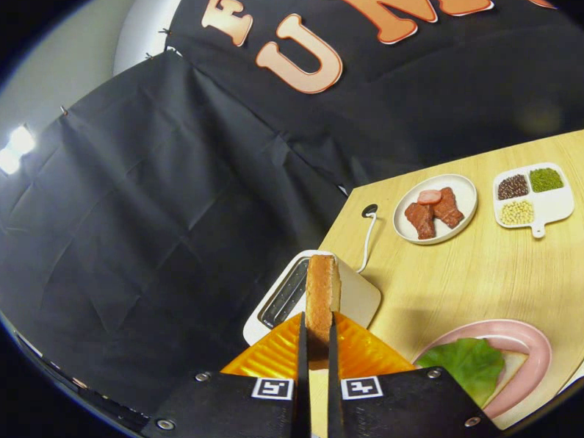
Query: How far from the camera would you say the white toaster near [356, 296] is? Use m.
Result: 0.360
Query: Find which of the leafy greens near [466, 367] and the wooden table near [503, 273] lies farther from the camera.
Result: wooden table
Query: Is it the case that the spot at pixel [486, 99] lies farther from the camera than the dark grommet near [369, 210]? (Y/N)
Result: N
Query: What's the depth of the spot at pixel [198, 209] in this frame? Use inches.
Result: 37.3
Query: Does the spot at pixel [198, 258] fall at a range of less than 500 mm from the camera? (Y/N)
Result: N
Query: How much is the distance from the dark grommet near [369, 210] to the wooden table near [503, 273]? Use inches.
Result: 18.2
